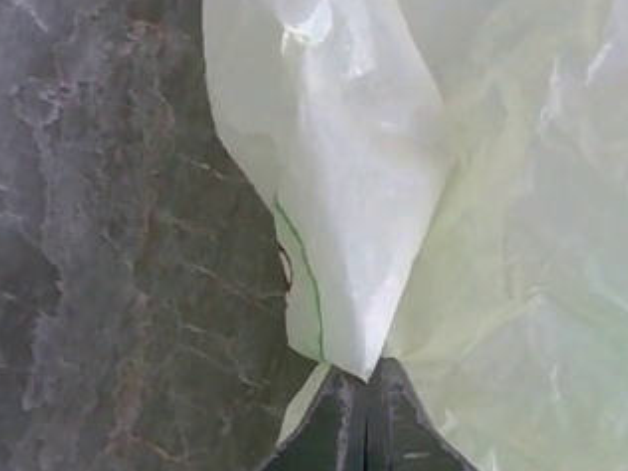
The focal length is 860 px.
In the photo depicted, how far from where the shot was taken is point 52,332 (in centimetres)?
18.5

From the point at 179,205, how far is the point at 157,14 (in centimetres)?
4.8

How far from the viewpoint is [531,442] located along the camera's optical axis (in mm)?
156

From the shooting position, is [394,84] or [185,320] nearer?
[394,84]

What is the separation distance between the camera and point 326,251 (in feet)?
0.51

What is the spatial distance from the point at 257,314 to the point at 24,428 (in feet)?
0.22

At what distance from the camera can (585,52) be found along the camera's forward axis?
175 millimetres

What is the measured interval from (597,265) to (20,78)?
0.413 ft

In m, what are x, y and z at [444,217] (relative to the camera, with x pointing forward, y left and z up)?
(0.170, -0.026, 0.003)

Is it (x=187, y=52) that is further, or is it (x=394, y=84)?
(x=187, y=52)

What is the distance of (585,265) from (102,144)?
0.11 metres

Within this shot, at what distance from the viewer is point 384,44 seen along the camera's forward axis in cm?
16.5

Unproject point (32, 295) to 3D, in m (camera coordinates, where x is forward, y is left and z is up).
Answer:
(0.183, 0.058, -0.013)

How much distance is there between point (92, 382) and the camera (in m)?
0.19

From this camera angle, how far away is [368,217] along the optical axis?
15.7 centimetres

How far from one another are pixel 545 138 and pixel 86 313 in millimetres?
105

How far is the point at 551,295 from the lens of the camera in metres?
0.16

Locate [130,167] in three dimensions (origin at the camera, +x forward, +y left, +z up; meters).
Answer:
(0.205, 0.042, 0.016)

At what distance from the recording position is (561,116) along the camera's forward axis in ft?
0.56

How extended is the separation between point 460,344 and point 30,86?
10.7 cm
